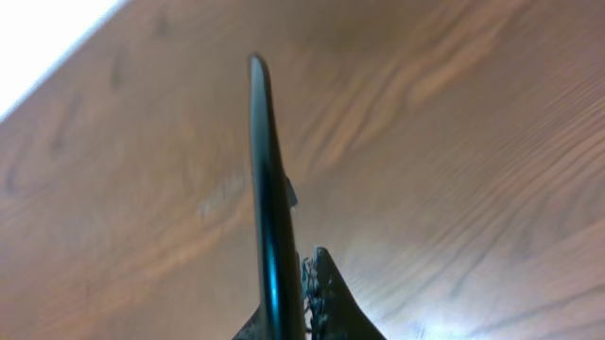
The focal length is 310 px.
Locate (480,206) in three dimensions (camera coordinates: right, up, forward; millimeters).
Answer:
(176, -37, 297)

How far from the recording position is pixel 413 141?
12.37 inches

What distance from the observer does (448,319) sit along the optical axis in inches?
11.82

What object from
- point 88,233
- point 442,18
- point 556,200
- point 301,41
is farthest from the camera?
point 88,233

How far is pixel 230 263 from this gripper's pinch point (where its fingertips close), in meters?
0.289

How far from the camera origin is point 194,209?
14.76 inches

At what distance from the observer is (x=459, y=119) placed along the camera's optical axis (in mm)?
304

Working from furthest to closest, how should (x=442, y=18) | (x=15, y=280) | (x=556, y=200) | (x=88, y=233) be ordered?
(x=15, y=280)
(x=88, y=233)
(x=442, y=18)
(x=556, y=200)

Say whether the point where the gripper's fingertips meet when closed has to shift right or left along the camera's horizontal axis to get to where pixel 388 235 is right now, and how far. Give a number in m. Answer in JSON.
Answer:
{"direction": "right", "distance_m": 0.092}

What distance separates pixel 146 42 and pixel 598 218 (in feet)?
1.741

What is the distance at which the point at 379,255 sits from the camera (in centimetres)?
31.9

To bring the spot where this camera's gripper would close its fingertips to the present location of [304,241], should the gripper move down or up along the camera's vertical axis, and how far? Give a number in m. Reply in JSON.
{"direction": "down", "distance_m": 0.045}

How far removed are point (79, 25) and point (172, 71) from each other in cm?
15.3

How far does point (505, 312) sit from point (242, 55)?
0.386 m

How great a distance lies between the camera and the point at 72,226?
0.422m

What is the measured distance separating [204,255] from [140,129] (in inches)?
7.23

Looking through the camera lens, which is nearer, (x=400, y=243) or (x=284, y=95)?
(x=400, y=243)

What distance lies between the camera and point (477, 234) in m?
0.296

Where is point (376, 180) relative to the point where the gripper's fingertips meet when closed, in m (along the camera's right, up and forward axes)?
(0.081, 0.022, 0.227)

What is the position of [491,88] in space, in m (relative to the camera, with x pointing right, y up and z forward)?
(0.187, 0.079, 0.298)

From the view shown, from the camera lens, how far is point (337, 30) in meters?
0.338

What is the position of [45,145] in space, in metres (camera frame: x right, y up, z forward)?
(-0.367, 0.033, 0.439)

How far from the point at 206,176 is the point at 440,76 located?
28.3 cm

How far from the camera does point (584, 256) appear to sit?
0.899 ft

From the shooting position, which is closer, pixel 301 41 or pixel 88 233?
pixel 301 41

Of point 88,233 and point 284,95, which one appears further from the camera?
point 88,233

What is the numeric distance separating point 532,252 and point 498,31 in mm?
215
